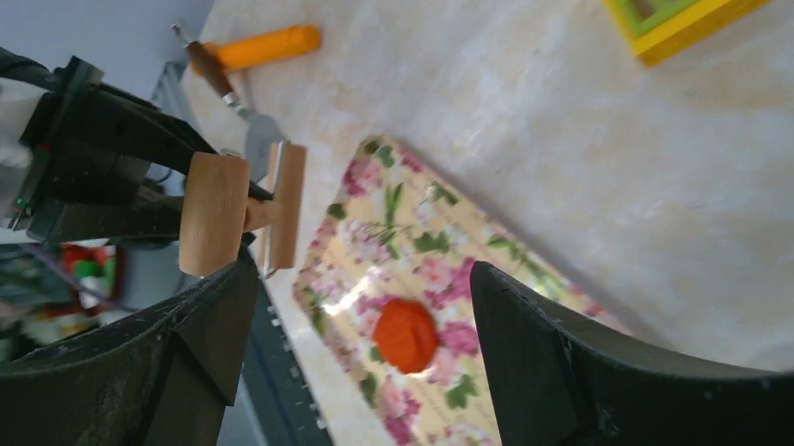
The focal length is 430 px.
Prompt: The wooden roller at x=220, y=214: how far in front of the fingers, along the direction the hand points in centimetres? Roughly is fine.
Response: 5 cm.

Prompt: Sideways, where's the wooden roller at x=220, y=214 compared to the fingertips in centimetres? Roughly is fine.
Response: 7 cm to the left.

